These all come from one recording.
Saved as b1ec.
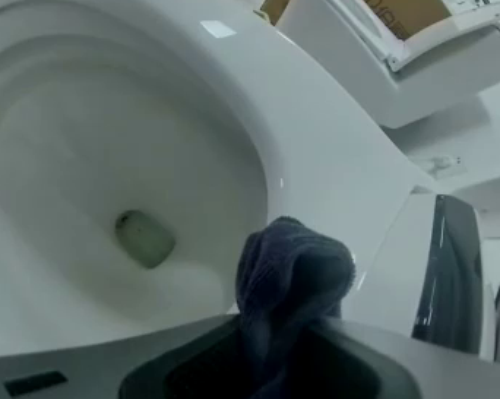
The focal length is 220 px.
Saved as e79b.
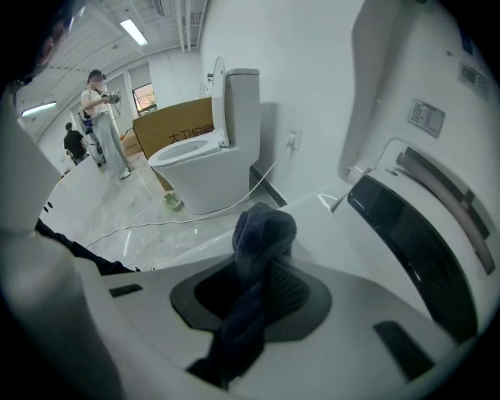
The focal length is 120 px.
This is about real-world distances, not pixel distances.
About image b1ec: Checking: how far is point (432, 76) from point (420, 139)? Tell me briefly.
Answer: The 3D distance between point (432, 76) and point (420, 139) comes to 21.8 cm.
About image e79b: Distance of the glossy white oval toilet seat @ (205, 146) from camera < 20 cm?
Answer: No
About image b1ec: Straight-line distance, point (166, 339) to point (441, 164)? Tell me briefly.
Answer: The distance of point (166, 339) from point (441, 164) is about 64.8 cm.
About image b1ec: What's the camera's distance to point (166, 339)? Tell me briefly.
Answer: The camera depth at point (166, 339) is 7.2 cm.
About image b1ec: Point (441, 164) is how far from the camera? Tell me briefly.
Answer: The camera is separated from point (441, 164) by 43.7 cm.
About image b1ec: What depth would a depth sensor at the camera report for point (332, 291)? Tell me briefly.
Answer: Along the camera's viewing axis, point (332, 291) is 8.9 cm out.
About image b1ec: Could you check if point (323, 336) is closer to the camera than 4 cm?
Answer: No
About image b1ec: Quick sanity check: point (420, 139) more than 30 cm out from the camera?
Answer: Yes
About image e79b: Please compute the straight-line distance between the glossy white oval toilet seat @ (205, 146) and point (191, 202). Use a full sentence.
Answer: The real-world distance between the glossy white oval toilet seat @ (205, 146) and point (191, 202) is approximately 33.6 cm.
